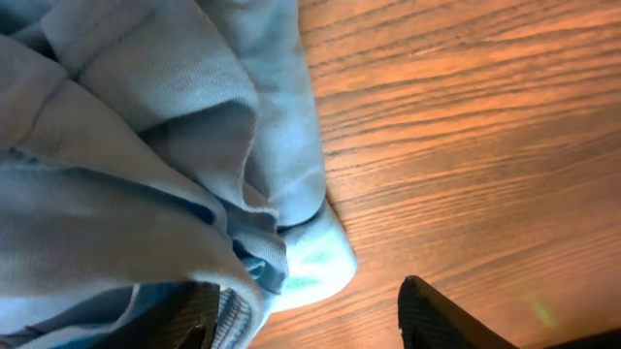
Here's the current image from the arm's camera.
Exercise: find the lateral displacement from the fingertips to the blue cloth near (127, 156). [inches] 1.7 left
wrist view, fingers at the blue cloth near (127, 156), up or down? up
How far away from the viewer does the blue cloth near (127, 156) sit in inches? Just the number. 2.9
